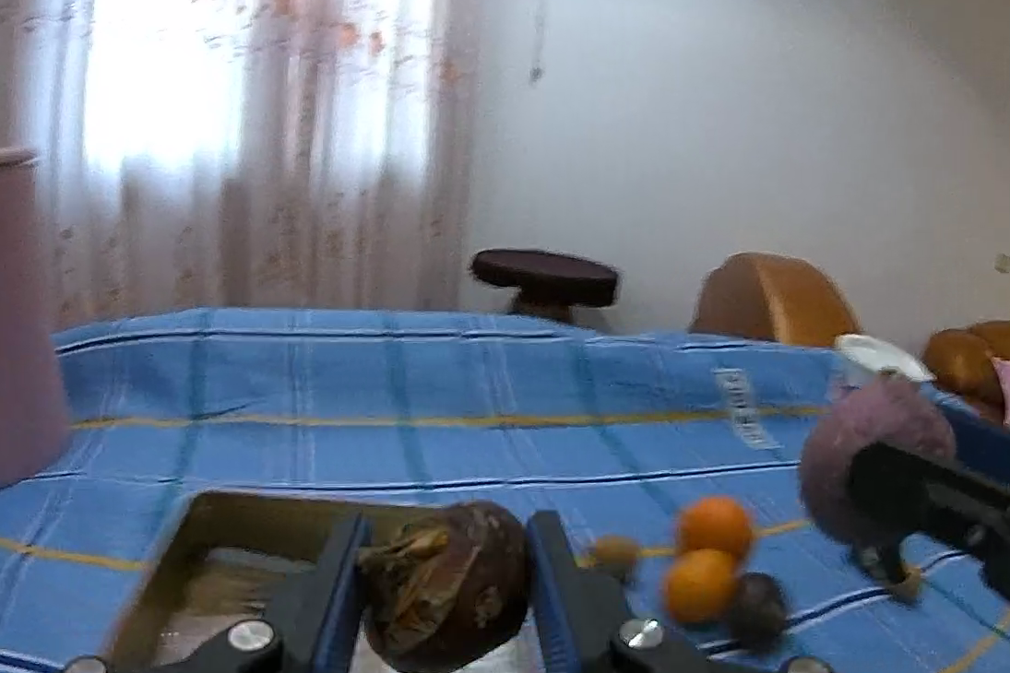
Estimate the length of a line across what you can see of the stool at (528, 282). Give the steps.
Physical size ~ 58.0 cm
Edges: (470, 271), (616, 299)
Apparent size = sqrt((616 - 470)**2 + (299 - 271)**2) = 149 px
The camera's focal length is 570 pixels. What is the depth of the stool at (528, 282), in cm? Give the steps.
Distance from the camera = focal length * physical size / apparent size = 570 * 58.0 / 149 = 221.9 cm
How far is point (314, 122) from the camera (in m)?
1.45
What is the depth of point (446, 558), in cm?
10.3
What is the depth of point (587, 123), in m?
2.33
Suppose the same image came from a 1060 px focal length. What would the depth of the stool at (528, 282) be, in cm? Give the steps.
Distance from the camera = focal length * physical size / apparent size = 1060 * 58.0 / 149 = 412.6 cm
